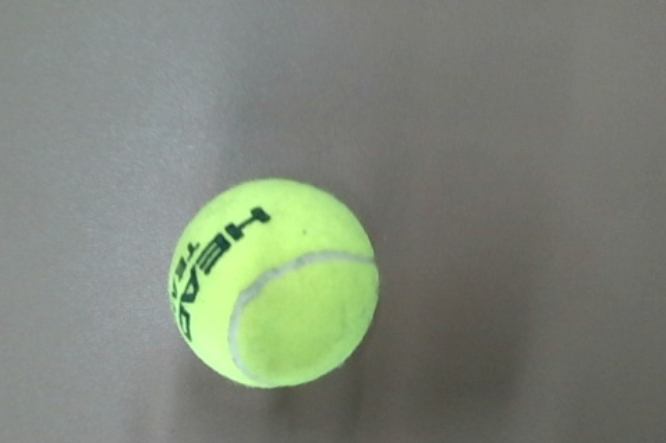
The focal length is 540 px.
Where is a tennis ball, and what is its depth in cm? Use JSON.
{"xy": [275, 276], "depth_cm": 14.6}
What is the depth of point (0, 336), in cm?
19.7
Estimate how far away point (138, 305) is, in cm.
19.9
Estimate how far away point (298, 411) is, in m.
0.206
